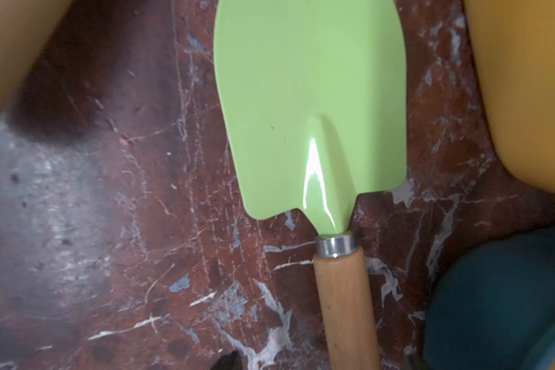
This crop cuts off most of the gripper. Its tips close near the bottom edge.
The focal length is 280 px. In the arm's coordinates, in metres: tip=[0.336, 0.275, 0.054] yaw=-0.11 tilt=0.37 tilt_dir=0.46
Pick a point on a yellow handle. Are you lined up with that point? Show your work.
Yellow handle: at (343, 285)
Where the gripper would land: (292, 293)
Offset right in the image: about 0.017 m
Offset up in the image: about 0.014 m
Image right, in the arm's axes = (cos(yaw), sin(yaw)) = (cos(-0.11), sin(-0.11)) = (0.994, -0.110)
Image up, in the arm's axes = (-sin(yaw), cos(yaw)) = (0.110, 0.994)
Move = offset right * image right + offset up * image up = 0.017 * (0.994, -0.110) + 0.014 * (0.110, 0.994) = (0.018, 0.012) m
Target = tip + move = (0.336, 0.275) + (0.018, 0.012) = (0.354, 0.287) m
Distance to move = sqrt(0.018^2 + 0.012^2) = 0.022 m
Lined up (within 0.02 m)? 0.022 >= 0.02, so no
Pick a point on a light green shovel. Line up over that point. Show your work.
Light green shovel: at (310, 53)
Where the gripper would land: (292, 293)
Offset right in the image: about 0.006 m
Offset up in the image: about 0.097 m
Image right, in the arm's axes = (cos(yaw), sin(yaw)) = (cos(-0.11), sin(-0.11)) = (0.994, -0.110)
Image up, in the arm's axes = (-sin(yaw), cos(yaw)) = (0.110, 0.994)
Move = offset right * image right + offset up * image up = 0.006 * (0.994, -0.110) + 0.097 * (0.110, 0.994) = (0.017, 0.096) m
Target = tip + move = (0.336, 0.275) + (0.017, 0.096) = (0.353, 0.371) m
Distance to move = sqrt(0.017^2 + 0.096^2) = 0.097 m
Lined up before the move (within 0.02 m)? 0.097 >= 0.02, so no
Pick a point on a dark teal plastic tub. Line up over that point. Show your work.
Dark teal plastic tub: at (522, 294)
Where the gripper would land: (292, 293)
Offset right in the image: about 0.083 m
Offset up in the image: about 0.012 m
Image right, in the arm's axes = (cos(yaw), sin(yaw)) = (cos(-0.11), sin(-0.11)) = (0.994, -0.110)
Image up, in the arm's axes = (-sin(yaw), cos(yaw)) = (0.110, 0.994)
Move = offset right * image right + offset up * image up = 0.083 * (0.994, -0.110) + 0.012 * (0.110, 0.994) = (0.084, 0.003) m
Target = tip + move = (0.336, 0.275) + (0.084, 0.003) = (0.420, 0.278) m
Distance to move = sqrt(0.084^2 + 0.003^2) = 0.084 m
Lined up before the move (within 0.02 m)? 0.084 >= 0.02, so no
